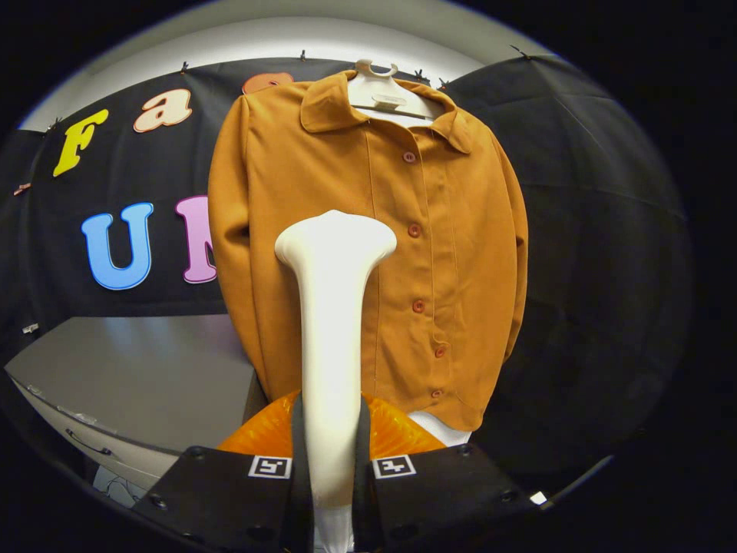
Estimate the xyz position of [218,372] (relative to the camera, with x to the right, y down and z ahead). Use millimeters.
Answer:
(-161, 122, 221)

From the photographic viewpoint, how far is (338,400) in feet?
0.344

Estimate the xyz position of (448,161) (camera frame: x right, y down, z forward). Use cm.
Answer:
(11.0, -17.1, 28.7)

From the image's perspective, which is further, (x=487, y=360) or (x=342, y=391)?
(x=487, y=360)

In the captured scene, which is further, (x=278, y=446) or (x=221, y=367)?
(x=221, y=367)

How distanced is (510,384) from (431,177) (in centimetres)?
81.3

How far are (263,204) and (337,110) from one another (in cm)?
15.4

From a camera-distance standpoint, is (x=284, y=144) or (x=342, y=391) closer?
(x=342, y=391)

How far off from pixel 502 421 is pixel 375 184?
978 mm

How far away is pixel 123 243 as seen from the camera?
1.692ft

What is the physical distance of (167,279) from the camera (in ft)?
2.043

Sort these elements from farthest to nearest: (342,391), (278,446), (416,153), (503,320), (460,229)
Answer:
(503,320) > (460,229) > (416,153) > (342,391) > (278,446)

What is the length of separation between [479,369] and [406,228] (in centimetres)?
27.2

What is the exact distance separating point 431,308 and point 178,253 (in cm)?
75.8

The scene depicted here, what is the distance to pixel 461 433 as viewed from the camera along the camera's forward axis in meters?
0.368

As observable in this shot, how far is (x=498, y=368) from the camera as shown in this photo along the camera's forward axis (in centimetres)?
36.0

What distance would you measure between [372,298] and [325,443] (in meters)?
0.195

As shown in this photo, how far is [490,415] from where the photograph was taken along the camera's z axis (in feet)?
2.427

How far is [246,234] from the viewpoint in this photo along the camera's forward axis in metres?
0.243

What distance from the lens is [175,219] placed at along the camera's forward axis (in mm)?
599

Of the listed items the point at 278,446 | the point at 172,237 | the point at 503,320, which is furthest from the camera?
the point at 172,237

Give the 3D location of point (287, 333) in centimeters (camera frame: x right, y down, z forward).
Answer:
(-8.3, 6.8, 24.5)

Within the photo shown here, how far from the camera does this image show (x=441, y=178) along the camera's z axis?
0.286 m
